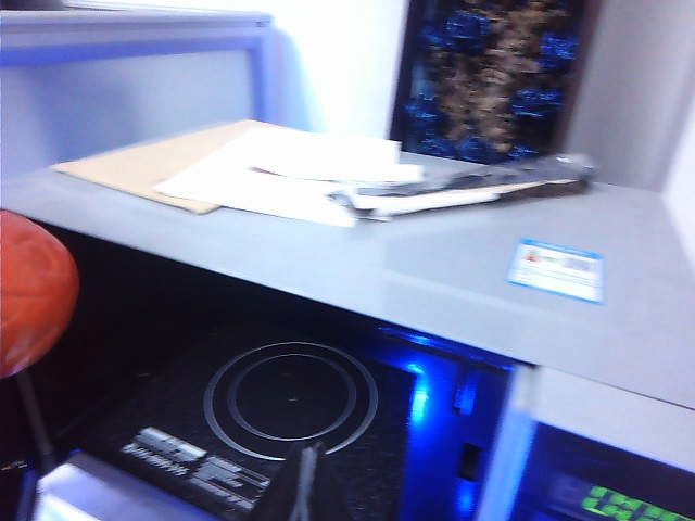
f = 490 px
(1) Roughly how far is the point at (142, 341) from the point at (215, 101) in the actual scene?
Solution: about 41.2 centimeters
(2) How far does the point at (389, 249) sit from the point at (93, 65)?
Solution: about 48.1 centimeters
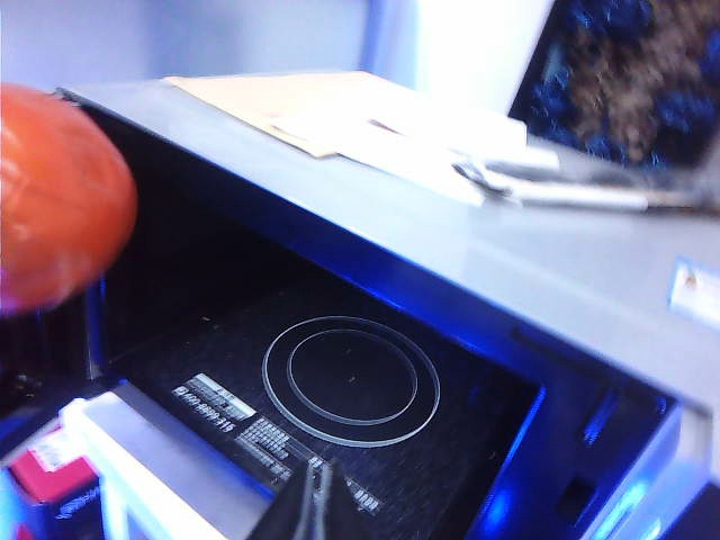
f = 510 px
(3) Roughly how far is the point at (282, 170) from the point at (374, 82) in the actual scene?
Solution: about 25.0 centimeters
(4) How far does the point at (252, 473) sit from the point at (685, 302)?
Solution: about 28.9 centimeters
